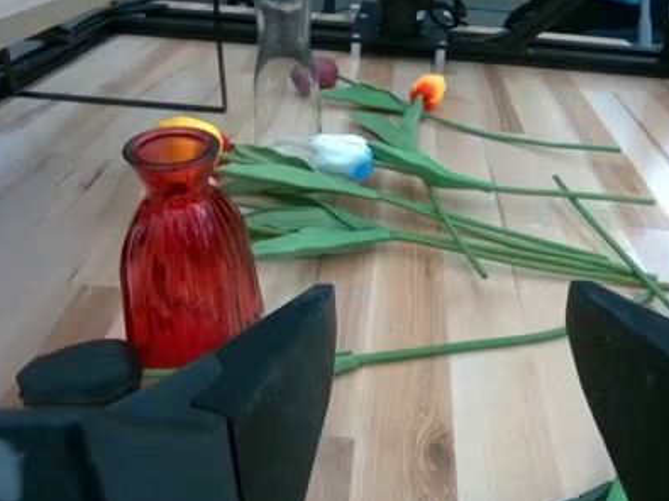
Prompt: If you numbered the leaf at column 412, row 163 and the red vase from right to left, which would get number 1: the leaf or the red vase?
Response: the leaf

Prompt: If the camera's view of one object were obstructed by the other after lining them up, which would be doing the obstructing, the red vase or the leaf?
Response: the red vase

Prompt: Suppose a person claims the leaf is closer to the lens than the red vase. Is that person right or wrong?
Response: wrong

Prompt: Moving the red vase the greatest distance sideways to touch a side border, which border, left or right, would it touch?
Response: right

